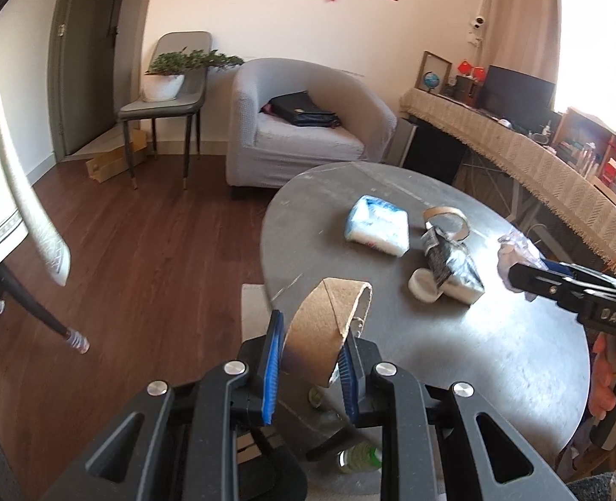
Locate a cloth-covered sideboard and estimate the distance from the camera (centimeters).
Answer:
(523, 153), 71.9 centimeters

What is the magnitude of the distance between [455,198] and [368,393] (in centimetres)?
43.4

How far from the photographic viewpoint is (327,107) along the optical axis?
4.141 ft

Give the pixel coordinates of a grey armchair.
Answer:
(306,128)

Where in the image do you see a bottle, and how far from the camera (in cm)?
(360,458), 29.9 cm

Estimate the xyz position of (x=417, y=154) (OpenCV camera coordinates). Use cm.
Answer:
(68.9, -60.2, 147.0)

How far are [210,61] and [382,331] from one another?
1.430 meters

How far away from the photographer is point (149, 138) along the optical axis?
4.395 ft

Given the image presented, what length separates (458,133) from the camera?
107.5cm

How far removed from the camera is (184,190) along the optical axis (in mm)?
1191

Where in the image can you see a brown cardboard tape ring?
(325,323)

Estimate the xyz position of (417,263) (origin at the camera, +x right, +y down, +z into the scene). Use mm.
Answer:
(106, 13, 240)

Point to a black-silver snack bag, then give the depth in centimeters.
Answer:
(454, 263), 19.9 centimeters

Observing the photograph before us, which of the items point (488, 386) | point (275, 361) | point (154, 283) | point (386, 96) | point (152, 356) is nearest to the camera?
point (275, 361)

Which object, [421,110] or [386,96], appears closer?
[421,110]

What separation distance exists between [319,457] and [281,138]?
102.1 cm

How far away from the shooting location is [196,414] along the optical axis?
0.179 ft

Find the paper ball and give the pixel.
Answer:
(517, 260)

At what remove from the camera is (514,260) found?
0.487 feet

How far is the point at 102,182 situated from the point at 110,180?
5.7 cm

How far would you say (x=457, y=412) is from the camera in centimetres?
5.5

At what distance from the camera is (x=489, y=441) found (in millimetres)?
45

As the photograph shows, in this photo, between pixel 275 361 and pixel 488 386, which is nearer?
pixel 275 361
